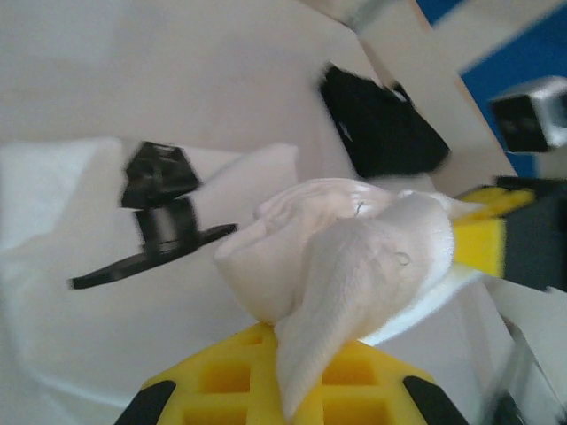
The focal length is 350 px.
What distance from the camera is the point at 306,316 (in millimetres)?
70

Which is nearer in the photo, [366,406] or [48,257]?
[366,406]

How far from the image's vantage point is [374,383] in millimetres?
64

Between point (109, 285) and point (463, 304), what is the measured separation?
51.9cm

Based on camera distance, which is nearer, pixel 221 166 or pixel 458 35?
pixel 221 166

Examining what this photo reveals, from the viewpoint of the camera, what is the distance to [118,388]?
18.9 cm

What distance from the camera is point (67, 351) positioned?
181mm

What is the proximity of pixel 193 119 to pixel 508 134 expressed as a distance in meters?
0.253

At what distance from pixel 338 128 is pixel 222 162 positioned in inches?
9.33

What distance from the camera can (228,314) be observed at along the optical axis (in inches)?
10.03

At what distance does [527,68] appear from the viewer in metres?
0.607

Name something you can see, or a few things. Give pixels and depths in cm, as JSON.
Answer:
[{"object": "t-shirt", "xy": [354, 257], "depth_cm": 7.1}]

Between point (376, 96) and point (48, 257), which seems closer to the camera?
point (48, 257)

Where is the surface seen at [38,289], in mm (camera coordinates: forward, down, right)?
(185, 41, -132)

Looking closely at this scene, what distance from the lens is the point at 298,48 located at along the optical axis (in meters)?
0.532

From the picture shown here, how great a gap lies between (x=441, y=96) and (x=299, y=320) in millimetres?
749

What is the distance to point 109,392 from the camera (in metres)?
0.186

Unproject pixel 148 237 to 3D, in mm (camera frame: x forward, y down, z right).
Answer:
(226, 17, -88)
